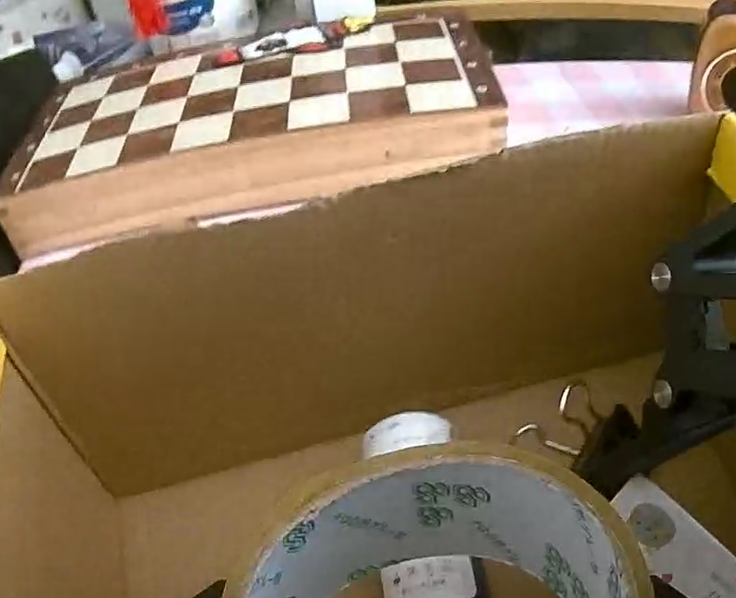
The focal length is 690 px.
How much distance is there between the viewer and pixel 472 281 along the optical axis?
214 millimetres

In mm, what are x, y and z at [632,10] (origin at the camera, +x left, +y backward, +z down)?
(-191, -466, -227)

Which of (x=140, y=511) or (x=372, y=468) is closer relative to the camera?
(x=372, y=468)

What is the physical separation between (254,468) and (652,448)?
15.3cm

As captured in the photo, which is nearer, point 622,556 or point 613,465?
point 622,556

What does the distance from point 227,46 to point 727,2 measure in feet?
1.027

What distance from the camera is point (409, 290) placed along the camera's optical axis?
21.2 cm

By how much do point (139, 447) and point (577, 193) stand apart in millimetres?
170

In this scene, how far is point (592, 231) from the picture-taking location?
0.210 metres

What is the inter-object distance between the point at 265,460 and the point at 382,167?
0.564ft

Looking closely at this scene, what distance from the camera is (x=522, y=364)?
249 millimetres

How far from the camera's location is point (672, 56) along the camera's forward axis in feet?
1.592

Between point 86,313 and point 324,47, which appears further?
point 324,47

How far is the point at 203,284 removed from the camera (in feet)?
0.634

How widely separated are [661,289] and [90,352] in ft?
0.525

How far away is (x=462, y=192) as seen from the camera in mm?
192

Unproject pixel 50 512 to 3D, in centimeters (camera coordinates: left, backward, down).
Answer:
(9.7, -18.5, 6.0)

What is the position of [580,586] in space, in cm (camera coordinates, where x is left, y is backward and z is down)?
(-4.4, -13.0, 6.0)

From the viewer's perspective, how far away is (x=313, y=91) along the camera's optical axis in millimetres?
369

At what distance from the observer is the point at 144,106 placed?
0.390m

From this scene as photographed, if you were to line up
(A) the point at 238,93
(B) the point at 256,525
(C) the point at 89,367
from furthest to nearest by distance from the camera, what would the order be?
1. (A) the point at 238,93
2. (B) the point at 256,525
3. (C) the point at 89,367

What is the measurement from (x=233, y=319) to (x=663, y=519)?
0.136 meters

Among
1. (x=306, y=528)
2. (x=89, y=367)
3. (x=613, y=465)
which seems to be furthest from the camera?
(x=89, y=367)
